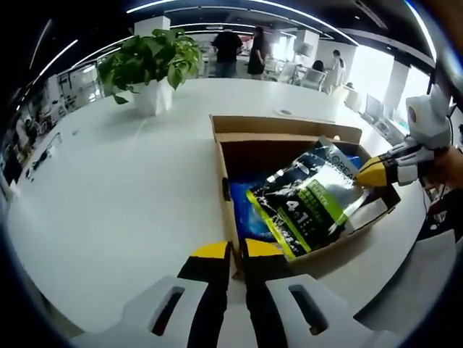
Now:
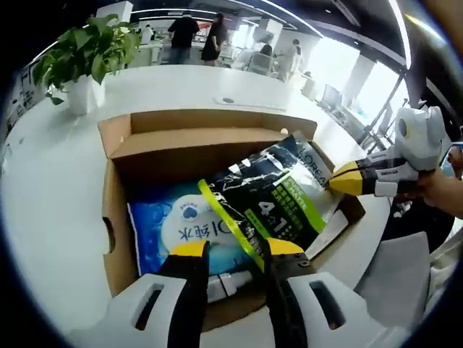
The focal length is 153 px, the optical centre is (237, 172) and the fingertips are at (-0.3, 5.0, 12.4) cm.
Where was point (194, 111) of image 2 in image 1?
[262, 118]
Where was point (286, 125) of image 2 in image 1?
[337, 132]
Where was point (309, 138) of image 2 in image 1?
[356, 142]
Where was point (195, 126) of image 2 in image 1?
[263, 131]
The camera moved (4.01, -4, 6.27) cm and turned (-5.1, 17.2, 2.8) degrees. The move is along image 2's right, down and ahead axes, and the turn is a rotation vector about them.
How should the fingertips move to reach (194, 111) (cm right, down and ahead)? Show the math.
In image 1: (262, 118)
Lens distortion: too large to triangulate
Depth by eye: about 27.3 cm
Right of the camera: about -8.4 cm
Down from the camera: about -12.0 cm
From the fingertips = (right, down, depth) - fingertips = (-8.4, -12.0, 27.3) - (-0.3, 5.0, 12.4) = (-8.1, -17.0, 14.9) cm
Would closing now pinch that exact spot? no
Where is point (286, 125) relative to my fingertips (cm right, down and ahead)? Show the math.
In image 1: (337, 132)
Lens distortion: too large to triangulate
Depth by eye: about 29.8 cm
Right of the camera: about 10.2 cm
Down from the camera: about -9.8 cm
From the fingertips = (right, down, depth) - fingertips = (10.2, -9.8, 29.8) - (-0.3, 5.0, 12.4) = (10.5, -14.8, 17.4) cm
Would closing now pinch that exact spot? no
